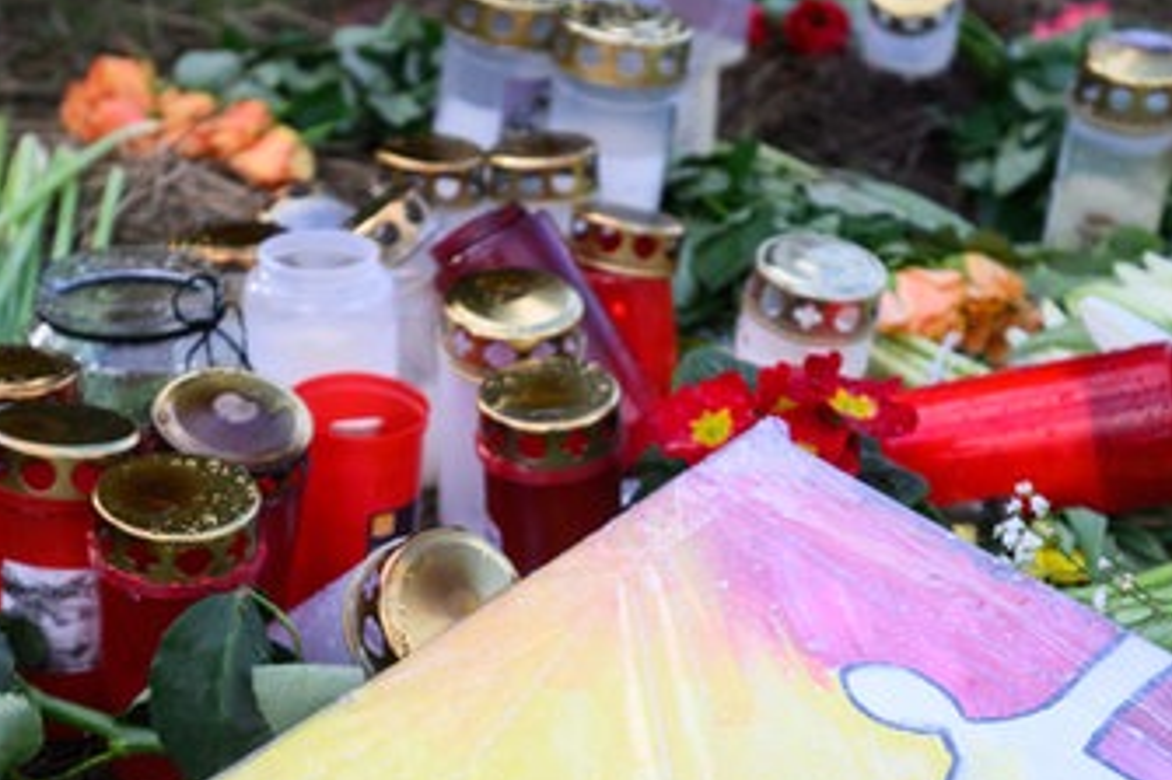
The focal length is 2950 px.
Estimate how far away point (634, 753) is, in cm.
87.5
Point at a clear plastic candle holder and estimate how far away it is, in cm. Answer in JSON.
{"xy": [1121, 138], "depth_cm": 147.1}
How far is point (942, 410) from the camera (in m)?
1.198
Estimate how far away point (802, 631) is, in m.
0.921
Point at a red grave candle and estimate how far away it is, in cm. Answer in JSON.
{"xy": [1096, 428], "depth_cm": 118.0}
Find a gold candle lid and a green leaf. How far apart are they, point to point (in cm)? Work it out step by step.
Gold candle lid: at (421, 592), depth ≈ 98.3 cm
Green leaf: at (211, 683), depth ≈ 96.2 cm
Offset in the image plane ≈ 7.4 cm
Depth offset = 98.3 − 96.2 = 2.1 cm
Straight-line distance = √(offset in the image plane² + depth offset²) = √(7.4² + 2.1²) = 7.7 cm
